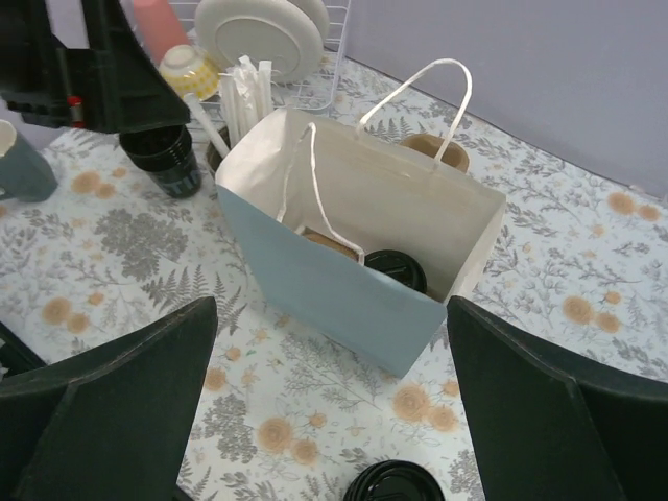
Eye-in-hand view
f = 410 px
90 centimetres: is the spot at column 431, row 263 farther than that from the camera?

No

5 centimetres: is the spot at column 548, row 457 farther than that from the camera?

Yes

3.8 centimetres: is the spot at column 49, row 428 farther than that from the camera?

Yes

65 centimetres: is the spot at column 313, row 138 farther than that from the camera?

No

30 centimetres: is the spot at column 292, row 175 farther than that from the camera?

Yes

20 centimetres: is the spot at column 395, row 401 farther than that from the camera?

Yes

